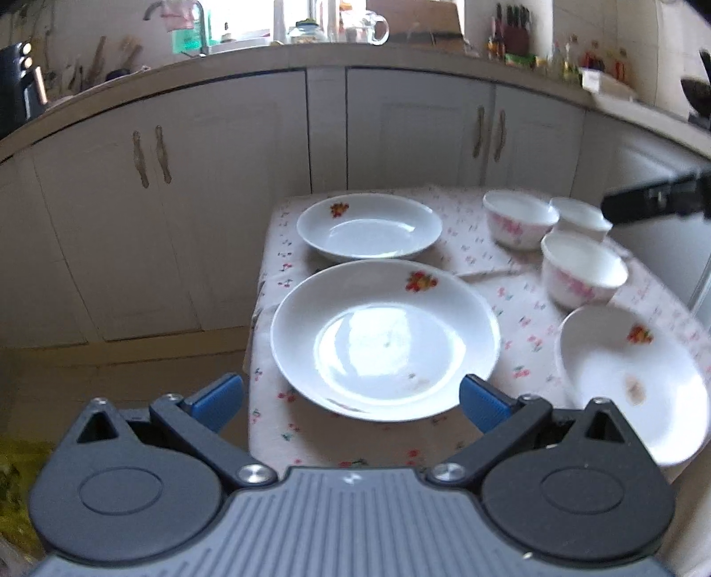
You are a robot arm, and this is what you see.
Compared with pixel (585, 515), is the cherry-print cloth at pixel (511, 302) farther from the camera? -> yes
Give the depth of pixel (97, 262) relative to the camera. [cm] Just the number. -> 72.4
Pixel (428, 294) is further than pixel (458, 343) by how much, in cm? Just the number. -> 4.3
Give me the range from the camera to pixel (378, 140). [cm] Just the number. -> 71.8
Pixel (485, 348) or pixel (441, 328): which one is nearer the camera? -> pixel (485, 348)
